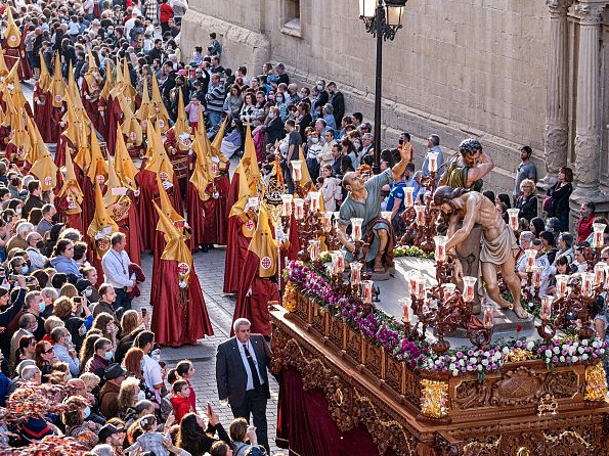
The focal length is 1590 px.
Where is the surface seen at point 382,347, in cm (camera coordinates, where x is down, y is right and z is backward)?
(106, 69, -1409)

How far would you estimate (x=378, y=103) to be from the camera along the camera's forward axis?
21.3 metres

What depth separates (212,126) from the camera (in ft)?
110

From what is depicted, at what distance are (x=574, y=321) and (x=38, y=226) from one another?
30.2 feet

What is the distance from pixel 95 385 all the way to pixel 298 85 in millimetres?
20617

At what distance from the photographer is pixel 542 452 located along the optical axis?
526 inches

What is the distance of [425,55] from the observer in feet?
92.8

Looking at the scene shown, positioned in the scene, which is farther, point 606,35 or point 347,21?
point 347,21

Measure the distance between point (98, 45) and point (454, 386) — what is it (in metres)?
28.7

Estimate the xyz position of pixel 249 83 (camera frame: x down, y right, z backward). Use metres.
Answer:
(-3.22, -1.23, -35.27)

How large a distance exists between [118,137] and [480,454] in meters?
11.8

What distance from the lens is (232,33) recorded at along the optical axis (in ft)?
125

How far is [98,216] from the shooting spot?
67.9 ft

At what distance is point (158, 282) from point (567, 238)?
5153 millimetres

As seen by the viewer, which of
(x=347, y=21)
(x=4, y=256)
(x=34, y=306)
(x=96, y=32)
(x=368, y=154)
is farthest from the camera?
(x=96, y=32)

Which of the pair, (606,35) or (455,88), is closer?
(606,35)

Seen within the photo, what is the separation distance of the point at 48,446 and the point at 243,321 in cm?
577

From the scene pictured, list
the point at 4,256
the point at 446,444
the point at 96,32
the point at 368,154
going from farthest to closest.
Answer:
the point at 96,32, the point at 368,154, the point at 4,256, the point at 446,444

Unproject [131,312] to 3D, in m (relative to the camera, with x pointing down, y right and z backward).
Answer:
(0.86, -1.75, -16.11)

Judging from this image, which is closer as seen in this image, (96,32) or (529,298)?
(529,298)

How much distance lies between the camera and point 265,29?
36.4 m

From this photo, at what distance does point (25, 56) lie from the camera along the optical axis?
42.0 meters

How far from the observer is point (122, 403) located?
1378cm
